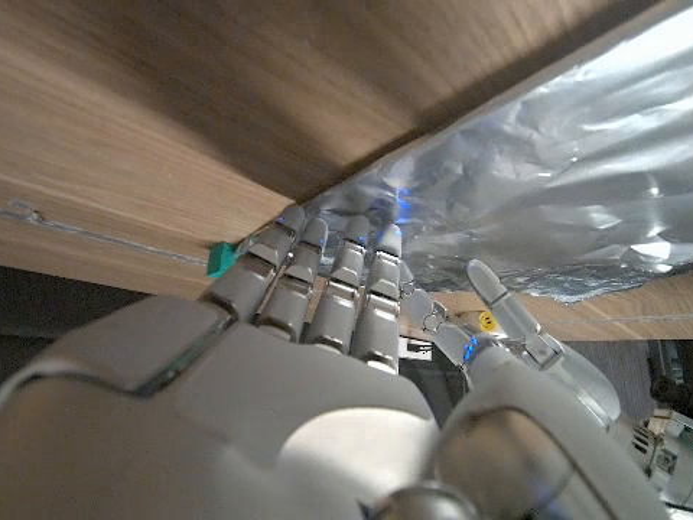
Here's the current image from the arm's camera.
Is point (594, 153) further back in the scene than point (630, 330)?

No.

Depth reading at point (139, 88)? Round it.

About 0.13m.

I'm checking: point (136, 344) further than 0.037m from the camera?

Yes.

